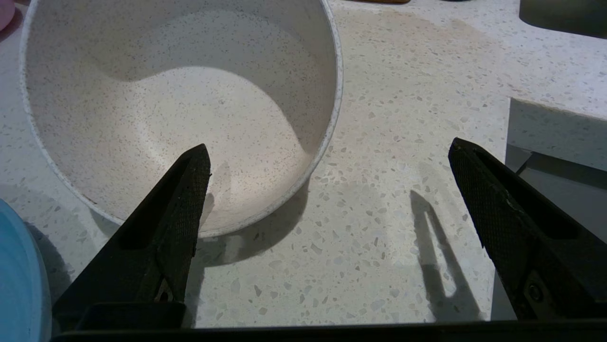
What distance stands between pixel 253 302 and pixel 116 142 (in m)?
0.113

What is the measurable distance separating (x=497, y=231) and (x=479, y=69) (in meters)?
0.158

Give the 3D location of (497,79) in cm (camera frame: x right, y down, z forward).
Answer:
(13.2, -6.5, 20.7)

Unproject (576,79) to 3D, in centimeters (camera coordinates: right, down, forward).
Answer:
(18.3, -6.4, 20.3)

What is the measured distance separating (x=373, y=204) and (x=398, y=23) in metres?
0.175

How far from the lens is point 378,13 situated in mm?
261

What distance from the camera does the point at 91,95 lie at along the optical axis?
6.25 inches

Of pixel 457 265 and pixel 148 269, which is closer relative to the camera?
pixel 148 269

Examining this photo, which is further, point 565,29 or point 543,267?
point 565,29

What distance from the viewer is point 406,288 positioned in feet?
0.426

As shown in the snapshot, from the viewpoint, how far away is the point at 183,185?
0.344 ft

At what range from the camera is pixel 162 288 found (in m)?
0.084

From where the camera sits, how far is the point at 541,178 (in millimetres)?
249

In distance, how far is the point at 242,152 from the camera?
0.170m

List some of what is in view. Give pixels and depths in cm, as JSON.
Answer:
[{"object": "speckled white stone countertop", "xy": [403, 118], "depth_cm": 18.8}]

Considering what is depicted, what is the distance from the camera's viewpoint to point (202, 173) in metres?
0.126

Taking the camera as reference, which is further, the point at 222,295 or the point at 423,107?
the point at 423,107

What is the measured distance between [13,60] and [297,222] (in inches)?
10.24
